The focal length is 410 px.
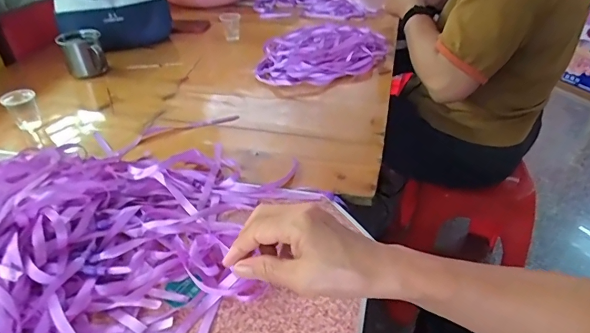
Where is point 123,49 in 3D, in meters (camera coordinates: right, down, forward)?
(-0.403, -0.276, 0.978)

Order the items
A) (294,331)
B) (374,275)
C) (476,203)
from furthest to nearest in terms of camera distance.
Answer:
(476,203), (294,331), (374,275)

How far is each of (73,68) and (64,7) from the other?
159 millimetres

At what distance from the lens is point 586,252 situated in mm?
1315

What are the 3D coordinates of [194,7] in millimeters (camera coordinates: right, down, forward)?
(-300, -474, 1236)

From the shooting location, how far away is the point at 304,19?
113.4 centimetres

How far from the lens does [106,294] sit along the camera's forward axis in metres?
0.410

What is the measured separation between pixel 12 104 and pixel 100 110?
0.130m

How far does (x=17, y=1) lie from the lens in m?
0.922

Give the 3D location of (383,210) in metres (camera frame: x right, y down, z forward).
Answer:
(0.275, 0.136, 1.287)

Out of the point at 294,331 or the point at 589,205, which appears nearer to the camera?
the point at 294,331

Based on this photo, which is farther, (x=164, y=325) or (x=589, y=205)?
(x=589, y=205)

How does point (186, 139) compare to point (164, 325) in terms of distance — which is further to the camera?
point (186, 139)

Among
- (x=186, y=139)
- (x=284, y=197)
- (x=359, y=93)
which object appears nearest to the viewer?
(x=284, y=197)

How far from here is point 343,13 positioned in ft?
3.736

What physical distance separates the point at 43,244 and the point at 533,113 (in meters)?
0.856

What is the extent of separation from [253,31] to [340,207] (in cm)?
78.0

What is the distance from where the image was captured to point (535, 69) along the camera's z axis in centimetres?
73.8

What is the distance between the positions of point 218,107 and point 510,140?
1.937 ft

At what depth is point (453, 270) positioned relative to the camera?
0.340 meters

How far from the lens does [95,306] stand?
40.5cm

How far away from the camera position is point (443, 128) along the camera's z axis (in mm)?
879

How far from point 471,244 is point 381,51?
2.626 feet
